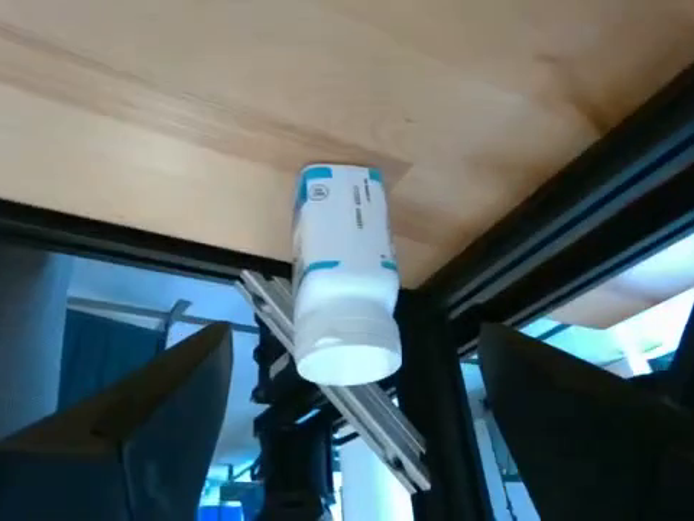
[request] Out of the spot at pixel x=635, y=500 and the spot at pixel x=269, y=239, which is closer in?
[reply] The spot at pixel x=635, y=500.
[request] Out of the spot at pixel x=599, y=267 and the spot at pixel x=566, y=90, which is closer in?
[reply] The spot at pixel x=566, y=90.
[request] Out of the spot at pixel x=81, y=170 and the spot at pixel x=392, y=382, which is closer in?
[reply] The spot at pixel x=81, y=170.
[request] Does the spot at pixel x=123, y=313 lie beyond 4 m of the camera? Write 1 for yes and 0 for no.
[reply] 0
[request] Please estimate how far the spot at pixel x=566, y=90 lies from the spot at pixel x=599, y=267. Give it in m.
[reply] 0.107 m.
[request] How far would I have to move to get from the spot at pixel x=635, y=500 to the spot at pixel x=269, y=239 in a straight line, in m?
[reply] 0.200 m.
